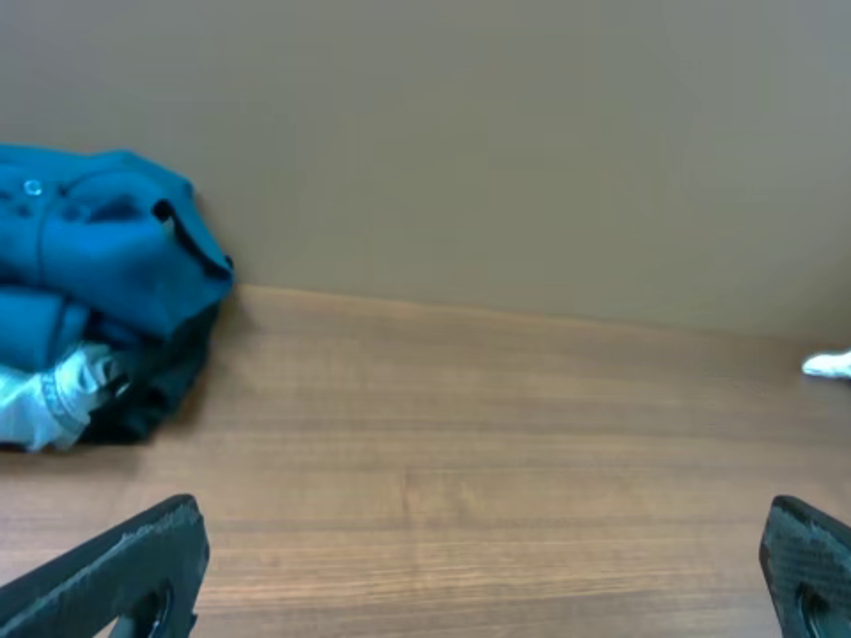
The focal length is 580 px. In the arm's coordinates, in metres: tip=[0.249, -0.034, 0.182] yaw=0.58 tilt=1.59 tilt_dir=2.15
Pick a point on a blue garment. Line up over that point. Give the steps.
Blue garment: pixel (71, 256)
Spot straight below the gripper: below the image
Offset right in the image: about -0.230 m
Offset up in the image: about 0.249 m
Image right, in the arm's axes = (cos(yaw), sin(yaw)) = (cos(0.58), sin(0.58)) = (0.836, 0.548)
Image up, in the arm's axes = (-sin(yaw), cos(yaw)) = (-0.548, 0.836)
Move = offset right * image right + offset up * image up = -0.230 * (0.836, 0.548) + 0.249 * (-0.548, 0.836) = (-0.329, 0.082) m
Target = tip + move = (0.249, -0.034) + (-0.329, 0.082) = (-0.080, 0.048) m
Distance to move = sqrt((-0.329)^2 + 0.082^2) = 0.339 m
Already lined up (within 0.02 m)? 0.339 >= 0.02, so no
